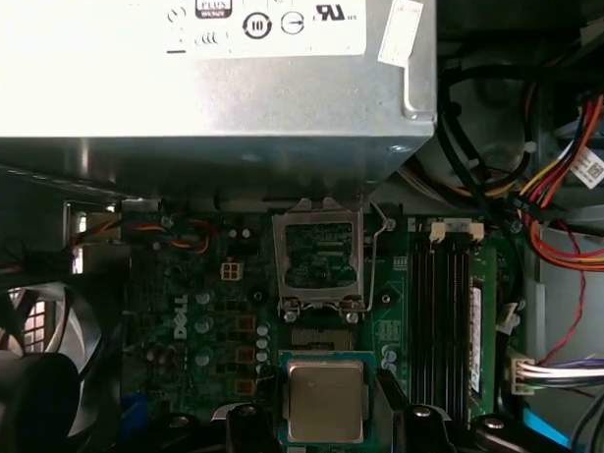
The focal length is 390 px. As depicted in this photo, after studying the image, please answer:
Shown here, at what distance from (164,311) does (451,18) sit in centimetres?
23.9

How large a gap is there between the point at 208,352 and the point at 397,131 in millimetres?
189

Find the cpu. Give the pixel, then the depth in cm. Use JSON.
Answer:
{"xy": [327, 396], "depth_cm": 15.0}

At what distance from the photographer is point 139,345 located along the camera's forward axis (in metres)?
0.23

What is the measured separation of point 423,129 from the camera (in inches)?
3.47

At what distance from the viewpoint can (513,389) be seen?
0.20 metres

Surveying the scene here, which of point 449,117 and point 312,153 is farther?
point 449,117

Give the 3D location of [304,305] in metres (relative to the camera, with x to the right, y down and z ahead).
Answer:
(0.002, 0.046, 0.226)

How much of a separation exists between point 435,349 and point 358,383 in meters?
0.09

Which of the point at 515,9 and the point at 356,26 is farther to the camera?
the point at 515,9

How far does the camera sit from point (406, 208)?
0.24 m

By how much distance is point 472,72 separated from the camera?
0.582ft

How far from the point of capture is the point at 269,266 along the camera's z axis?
0.759 feet

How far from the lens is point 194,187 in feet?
0.62

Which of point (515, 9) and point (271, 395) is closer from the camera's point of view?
point (271, 395)

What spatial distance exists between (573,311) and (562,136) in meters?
0.10

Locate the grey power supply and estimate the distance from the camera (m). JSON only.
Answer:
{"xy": [206, 95], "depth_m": 0.091}

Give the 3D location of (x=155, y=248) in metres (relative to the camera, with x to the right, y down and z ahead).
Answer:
(-0.087, 0.013, 0.232)

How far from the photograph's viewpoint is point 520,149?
0.778 ft
